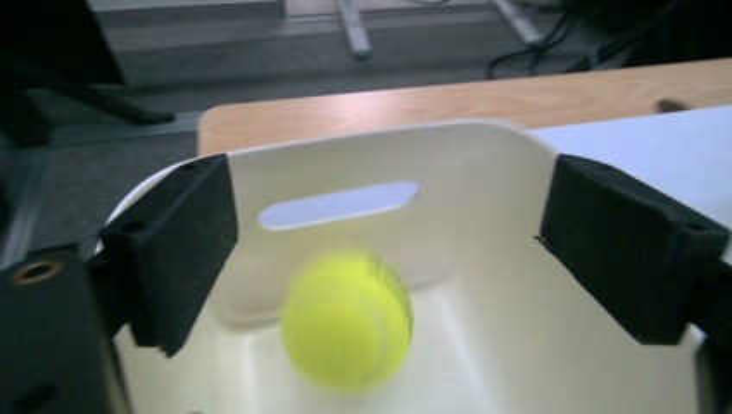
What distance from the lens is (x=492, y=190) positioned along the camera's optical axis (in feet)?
0.65

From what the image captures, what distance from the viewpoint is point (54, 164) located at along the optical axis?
1141 mm

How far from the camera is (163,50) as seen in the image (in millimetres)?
1441

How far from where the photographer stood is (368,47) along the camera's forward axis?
4.917 feet

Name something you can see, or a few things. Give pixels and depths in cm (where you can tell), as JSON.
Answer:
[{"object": "bin", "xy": [389, 140], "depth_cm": 16.5}, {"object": "yellow tennis ball", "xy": [346, 318]}]

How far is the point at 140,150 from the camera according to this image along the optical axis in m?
1.21

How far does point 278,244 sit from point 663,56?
65.22 inches

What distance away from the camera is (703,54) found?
1275 mm

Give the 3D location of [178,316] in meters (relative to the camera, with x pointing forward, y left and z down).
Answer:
(0.074, 0.037, 0.022)

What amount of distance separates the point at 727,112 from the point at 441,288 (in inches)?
17.10

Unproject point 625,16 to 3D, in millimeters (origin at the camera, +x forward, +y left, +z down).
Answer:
(1572, -1101, -809)

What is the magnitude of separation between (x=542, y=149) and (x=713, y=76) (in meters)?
0.55

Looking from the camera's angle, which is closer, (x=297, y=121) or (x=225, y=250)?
(x=225, y=250)

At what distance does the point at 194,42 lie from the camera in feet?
4.87

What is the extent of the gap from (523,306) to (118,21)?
73.20 inches

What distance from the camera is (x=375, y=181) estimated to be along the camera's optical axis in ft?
0.60

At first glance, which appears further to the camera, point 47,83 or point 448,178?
point 47,83

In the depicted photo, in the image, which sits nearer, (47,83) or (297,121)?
(297,121)
